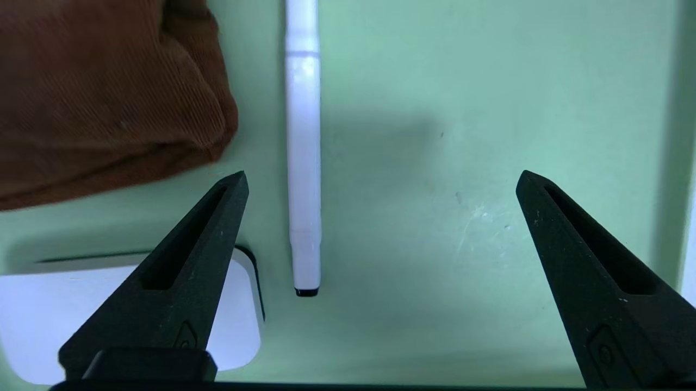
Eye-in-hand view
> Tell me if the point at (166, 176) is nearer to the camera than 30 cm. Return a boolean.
True
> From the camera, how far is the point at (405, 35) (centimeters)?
16.0
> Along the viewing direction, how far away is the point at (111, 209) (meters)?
0.182
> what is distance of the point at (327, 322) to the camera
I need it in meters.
0.195
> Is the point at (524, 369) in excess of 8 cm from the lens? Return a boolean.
True
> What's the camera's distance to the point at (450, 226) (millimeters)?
181
